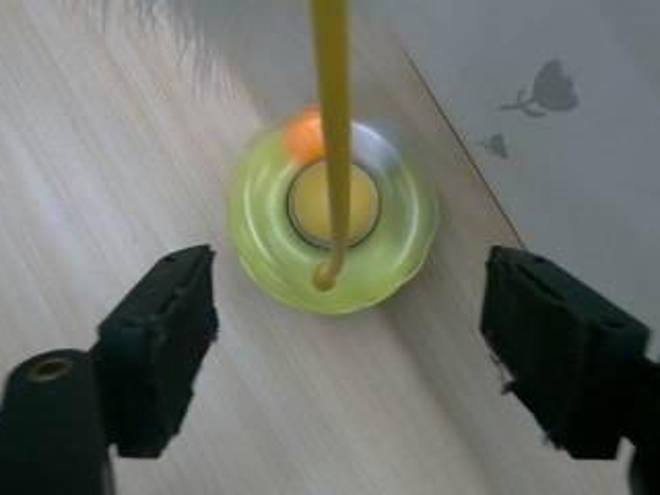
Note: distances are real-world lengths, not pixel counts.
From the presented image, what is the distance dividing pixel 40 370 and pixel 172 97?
198mm

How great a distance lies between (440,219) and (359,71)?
0.090 meters

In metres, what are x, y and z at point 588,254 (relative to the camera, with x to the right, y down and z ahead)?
(0.108, 0.003, 0.191)

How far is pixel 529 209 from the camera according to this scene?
213 millimetres

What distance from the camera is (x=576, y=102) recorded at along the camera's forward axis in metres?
0.154

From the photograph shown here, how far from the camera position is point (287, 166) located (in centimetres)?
18.0

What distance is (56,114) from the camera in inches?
8.87

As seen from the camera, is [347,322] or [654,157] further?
[347,322]

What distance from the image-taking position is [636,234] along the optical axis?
0.161m

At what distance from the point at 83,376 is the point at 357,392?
0.581 feet

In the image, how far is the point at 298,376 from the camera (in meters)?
0.222

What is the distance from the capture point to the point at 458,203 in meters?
0.238

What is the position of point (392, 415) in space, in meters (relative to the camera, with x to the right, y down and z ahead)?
(0.031, 0.084, 0.224)

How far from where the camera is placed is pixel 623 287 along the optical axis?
18.2cm

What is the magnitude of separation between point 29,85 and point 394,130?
0.632 ft

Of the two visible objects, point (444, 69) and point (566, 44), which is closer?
point (566, 44)

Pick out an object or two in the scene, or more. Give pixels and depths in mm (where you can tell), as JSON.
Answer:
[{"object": "toy", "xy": [335, 221]}, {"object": "orange ball", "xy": [304, 135], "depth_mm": 180}, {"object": "thin yellow stick", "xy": [333, 102]}]

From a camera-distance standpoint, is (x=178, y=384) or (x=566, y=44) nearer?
(x=178, y=384)
